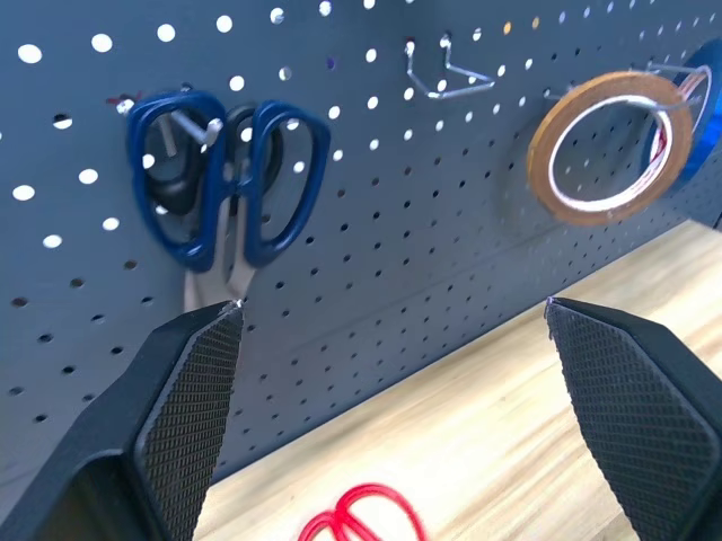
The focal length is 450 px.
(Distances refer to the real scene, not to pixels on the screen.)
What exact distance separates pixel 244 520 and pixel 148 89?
0.940ft

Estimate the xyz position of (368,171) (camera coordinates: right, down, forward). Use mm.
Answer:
(4, -57, 257)

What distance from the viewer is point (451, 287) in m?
0.375

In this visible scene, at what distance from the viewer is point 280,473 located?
34.0 cm

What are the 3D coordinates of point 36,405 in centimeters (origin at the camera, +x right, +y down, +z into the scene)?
(-17.1, 7.1, 23.1)

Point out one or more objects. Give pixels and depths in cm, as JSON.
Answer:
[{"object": "bare hook", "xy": [447, 94], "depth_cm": 24.6}]

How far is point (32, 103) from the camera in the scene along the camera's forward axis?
0.160 meters

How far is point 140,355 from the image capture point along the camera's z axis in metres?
0.073

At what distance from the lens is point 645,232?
0.526m

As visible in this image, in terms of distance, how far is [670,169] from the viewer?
0.286m

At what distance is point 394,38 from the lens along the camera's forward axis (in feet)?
0.715

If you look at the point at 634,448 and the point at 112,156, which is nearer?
the point at 634,448

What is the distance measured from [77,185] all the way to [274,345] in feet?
0.518

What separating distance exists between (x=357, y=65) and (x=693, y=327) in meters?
0.410

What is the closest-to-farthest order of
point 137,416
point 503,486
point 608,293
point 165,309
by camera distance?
point 137,416, point 165,309, point 503,486, point 608,293

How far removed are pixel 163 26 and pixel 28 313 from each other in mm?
143

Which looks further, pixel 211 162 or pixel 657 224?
pixel 657 224

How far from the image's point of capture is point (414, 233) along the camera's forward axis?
1.014 feet
